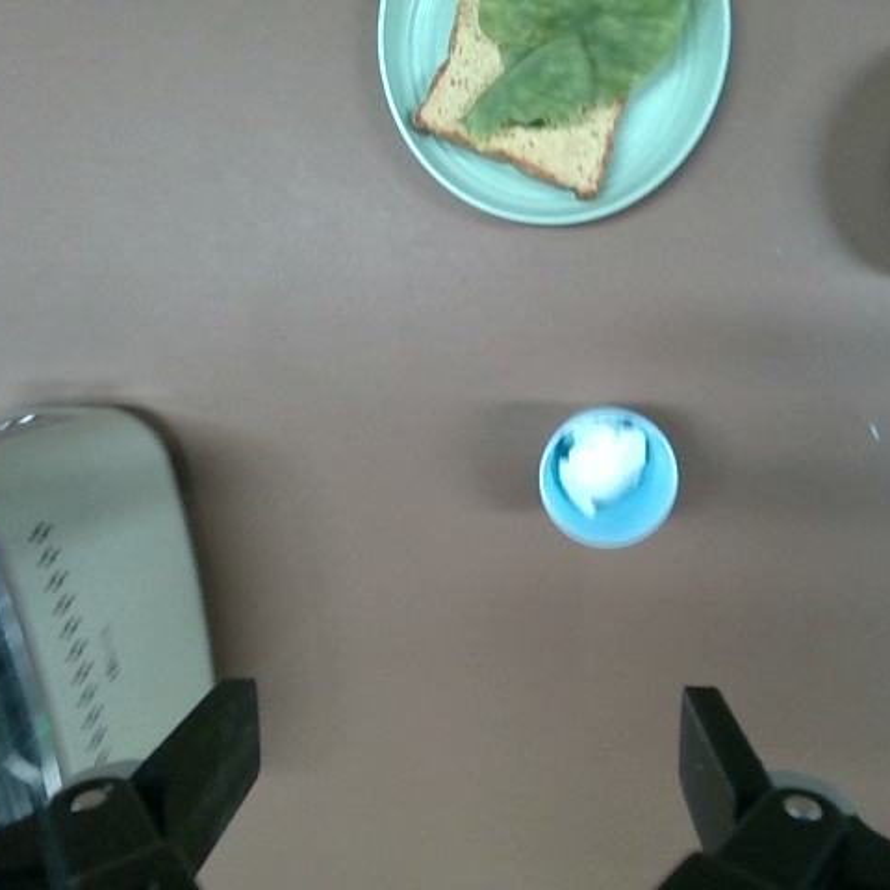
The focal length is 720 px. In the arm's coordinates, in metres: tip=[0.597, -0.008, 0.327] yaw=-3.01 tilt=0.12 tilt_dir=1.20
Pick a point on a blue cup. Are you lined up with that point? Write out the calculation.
Blue cup: pixel (618, 520)
Where the gripper would land: (529, 450)
Offset right in the picture ≈ 0.055 m
Offset up in the picture ≈ -0.033 m
Picture right, in the arm's axes = (cos(yaw), sin(yaw)) = (cos(-3.01), sin(-3.01)) = (-0.991, -0.131)
Picture up, in the arm's axes = (-sin(yaw), cos(yaw)) = (0.131, -0.991)
Move = offset right × picture right + offset up × picture up = 0.055 × (-0.991, -0.131) + (-0.033) × (0.131, -0.991) = (-0.059, 0.025) m
Goal = tip + move = (0.597, -0.008) + (-0.059, 0.025) = (0.538, 0.017) m
Length of the move = √((-0.059)² + 0.025²) = 0.064 m
Lined up (within 0.02 m)? 0.064 ≥ 0.02, so no
